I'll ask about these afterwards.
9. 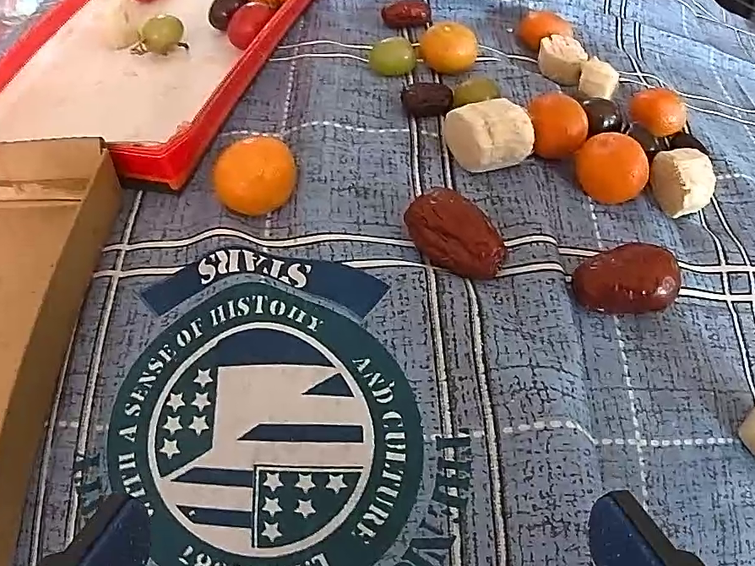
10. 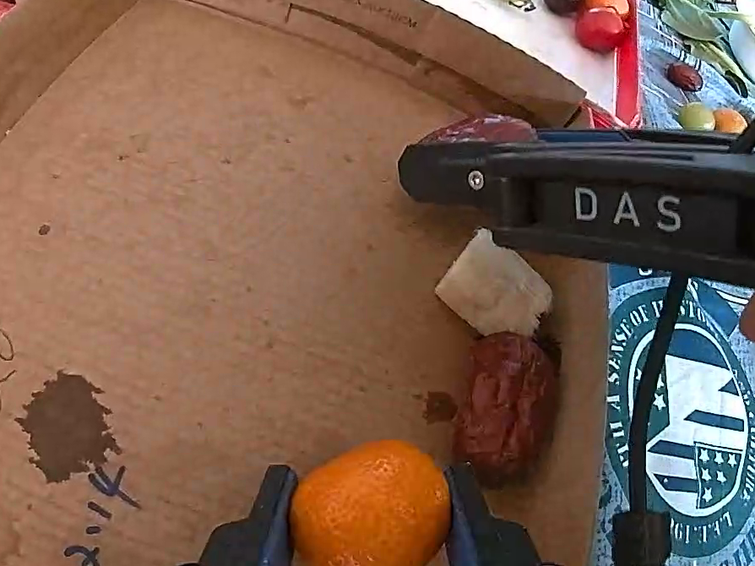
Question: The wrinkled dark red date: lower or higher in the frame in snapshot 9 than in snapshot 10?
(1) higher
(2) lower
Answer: (1)

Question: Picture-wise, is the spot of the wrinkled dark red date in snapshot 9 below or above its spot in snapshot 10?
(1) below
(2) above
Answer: (2)

